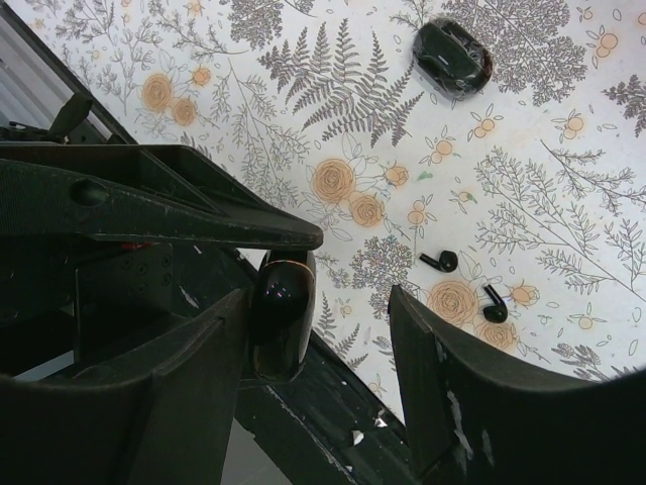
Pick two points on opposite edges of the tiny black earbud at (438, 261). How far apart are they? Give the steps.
True size ≈ 2.8 cm
Opposite edges: (422, 261), (457, 261)
Size in pixels = 457 - 422 = 35 px
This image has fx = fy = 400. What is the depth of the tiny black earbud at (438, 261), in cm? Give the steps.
Distance from the camera = focal length * true size / size in pixels = 400 * 2.8 / 35 = 32.0 cm
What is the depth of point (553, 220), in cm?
30.2
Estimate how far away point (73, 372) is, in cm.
15.3
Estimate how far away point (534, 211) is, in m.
0.305
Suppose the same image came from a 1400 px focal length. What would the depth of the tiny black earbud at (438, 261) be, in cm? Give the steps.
Distance from the camera = focal length * true size / size in pixels = 1400 * 2.8 / 35 = 112.0 cm
